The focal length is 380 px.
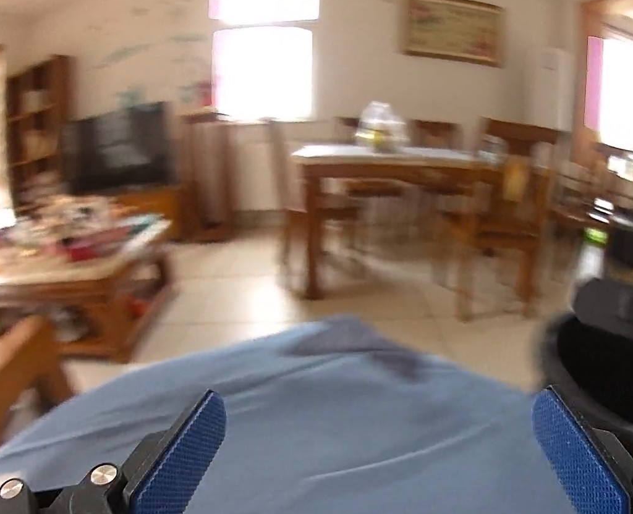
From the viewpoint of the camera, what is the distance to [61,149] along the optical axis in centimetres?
316.2

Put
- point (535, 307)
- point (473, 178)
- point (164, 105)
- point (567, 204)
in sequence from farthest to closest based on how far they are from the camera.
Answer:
point (164, 105)
point (567, 204)
point (535, 307)
point (473, 178)

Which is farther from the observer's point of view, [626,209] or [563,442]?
[626,209]

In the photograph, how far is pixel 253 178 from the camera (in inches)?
135.02

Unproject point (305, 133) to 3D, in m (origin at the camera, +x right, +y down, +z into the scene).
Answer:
(-0.121, -1.125, 3.376)

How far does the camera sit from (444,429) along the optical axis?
265mm

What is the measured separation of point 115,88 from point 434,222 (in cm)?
342.2

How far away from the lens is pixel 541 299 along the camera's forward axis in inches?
76.91

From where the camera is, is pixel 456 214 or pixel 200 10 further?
pixel 200 10

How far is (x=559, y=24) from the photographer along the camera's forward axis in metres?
2.795

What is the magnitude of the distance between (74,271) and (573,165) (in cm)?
353.4

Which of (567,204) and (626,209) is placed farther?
(567,204)

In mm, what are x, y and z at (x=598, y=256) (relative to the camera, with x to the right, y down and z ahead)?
(2338, -54, 2567)

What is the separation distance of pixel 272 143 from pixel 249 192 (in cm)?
139.5

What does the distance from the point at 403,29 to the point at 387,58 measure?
336 millimetres

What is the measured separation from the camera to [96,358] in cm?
163.0

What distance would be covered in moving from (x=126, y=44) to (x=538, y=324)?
4213mm

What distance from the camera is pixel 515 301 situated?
1.973 meters

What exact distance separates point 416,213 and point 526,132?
1965 mm

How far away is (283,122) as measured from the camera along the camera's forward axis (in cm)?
334.4

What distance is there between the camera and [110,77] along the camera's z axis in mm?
3182

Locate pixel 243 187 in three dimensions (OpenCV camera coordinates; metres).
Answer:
(-0.678, -0.643, 3.461)

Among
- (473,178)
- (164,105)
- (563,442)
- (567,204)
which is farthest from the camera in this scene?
(164,105)
